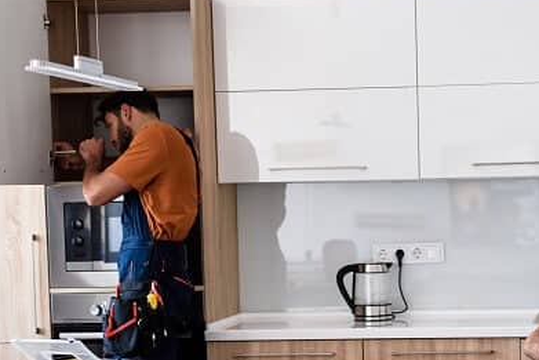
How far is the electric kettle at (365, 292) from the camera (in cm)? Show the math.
Opposite edges: (335, 283), (395, 283)
Physical span ≈ 22.4 cm
Span in the image = 395 - 335 = 60 px
Focal length ≈ 1300 px
Distance from the camera = focal length * physical span / span in the image = 1300 * 22.4 / 60 = 485.3 cm
